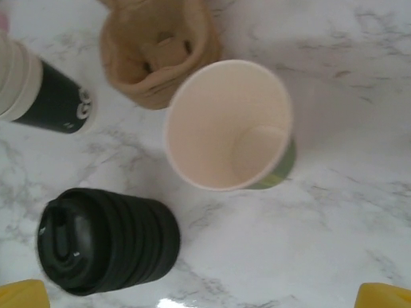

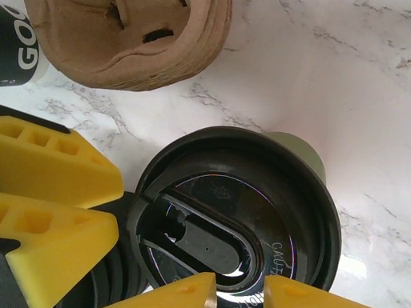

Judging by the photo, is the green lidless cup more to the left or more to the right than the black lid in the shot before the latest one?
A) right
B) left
A) right
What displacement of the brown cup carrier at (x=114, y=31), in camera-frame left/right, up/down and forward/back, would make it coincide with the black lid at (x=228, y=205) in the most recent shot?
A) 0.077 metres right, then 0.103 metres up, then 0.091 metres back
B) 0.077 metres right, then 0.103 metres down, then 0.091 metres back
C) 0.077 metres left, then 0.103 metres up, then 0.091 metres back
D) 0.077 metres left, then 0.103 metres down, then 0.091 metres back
B) 0.077 metres right, then 0.103 metres down, then 0.091 metres back
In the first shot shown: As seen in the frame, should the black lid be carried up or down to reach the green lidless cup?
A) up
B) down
A) up
